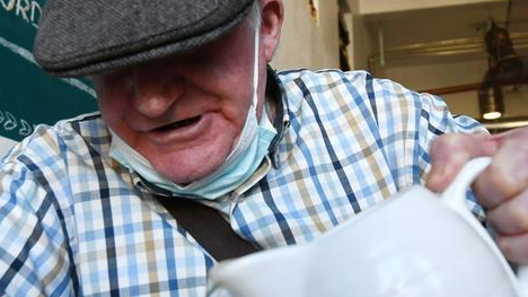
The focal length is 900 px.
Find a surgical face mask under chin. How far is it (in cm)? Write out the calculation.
Position in the image: (226, 168)
Opposite edges: (151, 185), (269, 120)
Apparent span = √((269 − 151)² + (185 − 120)²) = 135 px
True span ≈ 13.9 cm
Distance from the camera = focal length × true span / apparent span = 900 × 13.9 / 135 = 92.7 cm
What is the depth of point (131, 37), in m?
0.760
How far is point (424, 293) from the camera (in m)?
0.486
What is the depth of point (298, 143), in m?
1.023
